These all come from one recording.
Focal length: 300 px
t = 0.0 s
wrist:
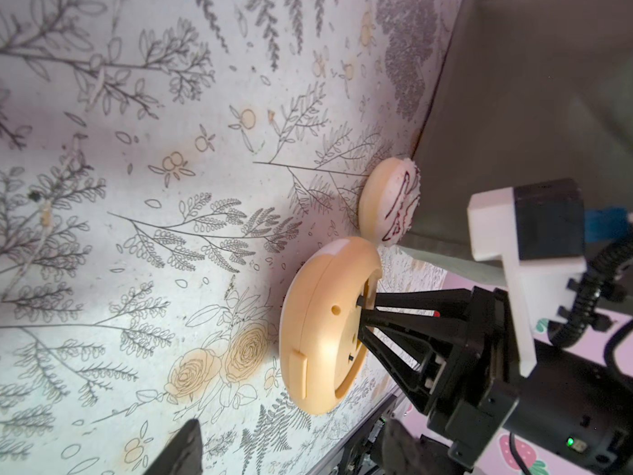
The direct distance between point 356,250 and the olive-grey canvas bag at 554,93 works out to 8 inches.
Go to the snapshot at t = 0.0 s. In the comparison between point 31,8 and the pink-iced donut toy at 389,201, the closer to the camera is point 31,8.
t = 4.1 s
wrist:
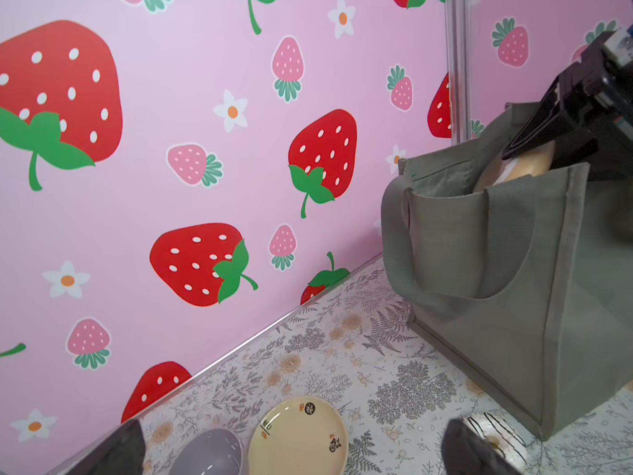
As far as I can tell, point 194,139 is 20 inches from the camera.
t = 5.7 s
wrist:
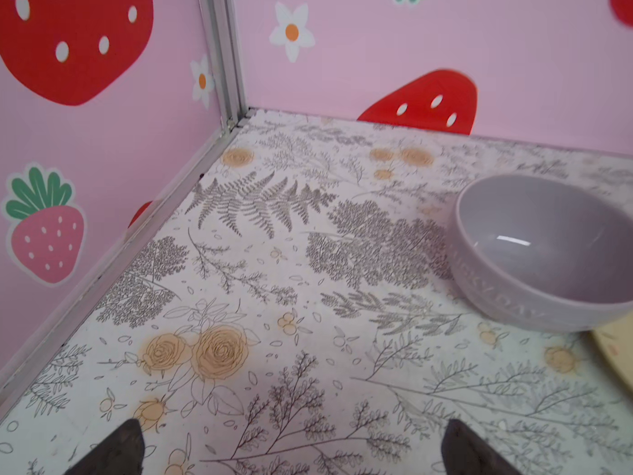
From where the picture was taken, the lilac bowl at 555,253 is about 10 inches away.
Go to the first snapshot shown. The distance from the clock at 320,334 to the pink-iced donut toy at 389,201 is 4 inches.
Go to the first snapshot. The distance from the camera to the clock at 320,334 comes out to 6 inches.
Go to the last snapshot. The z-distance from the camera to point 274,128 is 16 inches.
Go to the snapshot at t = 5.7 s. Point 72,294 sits 9 inches from the camera.
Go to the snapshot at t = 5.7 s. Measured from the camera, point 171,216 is 12 inches away.
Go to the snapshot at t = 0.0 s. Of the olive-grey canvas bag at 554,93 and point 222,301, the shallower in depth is point 222,301.
